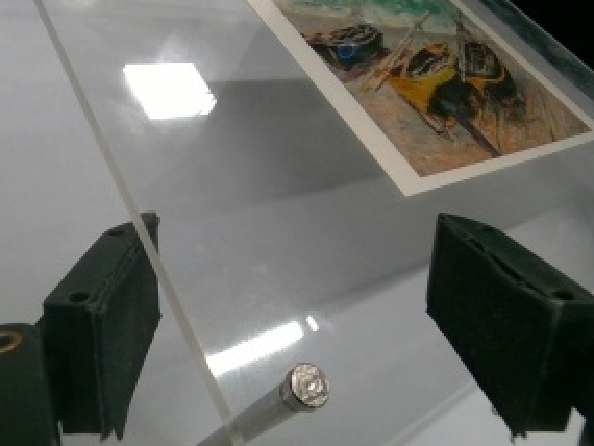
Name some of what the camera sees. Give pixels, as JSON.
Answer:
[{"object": "metal peg", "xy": [303, 386]}]

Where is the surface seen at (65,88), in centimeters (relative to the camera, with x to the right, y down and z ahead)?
(-10.0, -5.8, 18.5)

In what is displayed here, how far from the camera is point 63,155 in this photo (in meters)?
0.164

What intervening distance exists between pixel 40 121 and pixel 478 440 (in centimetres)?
20.7

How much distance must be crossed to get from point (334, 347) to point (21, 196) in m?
0.120

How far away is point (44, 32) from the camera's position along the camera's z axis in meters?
0.200

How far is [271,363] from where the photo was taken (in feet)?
0.452

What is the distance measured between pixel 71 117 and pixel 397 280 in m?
0.151

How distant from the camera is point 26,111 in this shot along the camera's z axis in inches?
6.61

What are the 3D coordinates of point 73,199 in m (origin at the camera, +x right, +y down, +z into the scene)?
(-0.081, -0.009, 0.155)

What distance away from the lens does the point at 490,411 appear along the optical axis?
0.611 ft

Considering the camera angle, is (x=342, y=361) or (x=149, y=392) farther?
(x=342, y=361)

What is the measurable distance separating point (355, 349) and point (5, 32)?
0.659ft

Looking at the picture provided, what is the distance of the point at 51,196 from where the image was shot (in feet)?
0.497

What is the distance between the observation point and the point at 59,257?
0.460 feet

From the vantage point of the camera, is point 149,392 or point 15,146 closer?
point 149,392

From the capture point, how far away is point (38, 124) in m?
0.167
